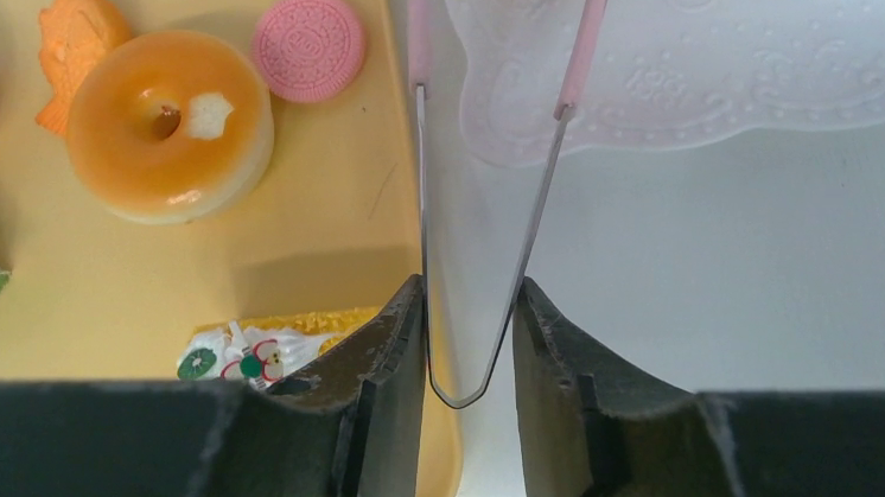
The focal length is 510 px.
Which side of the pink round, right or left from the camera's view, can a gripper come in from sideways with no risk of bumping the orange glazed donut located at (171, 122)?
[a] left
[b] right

b

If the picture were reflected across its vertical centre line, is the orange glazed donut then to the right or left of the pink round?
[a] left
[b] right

b

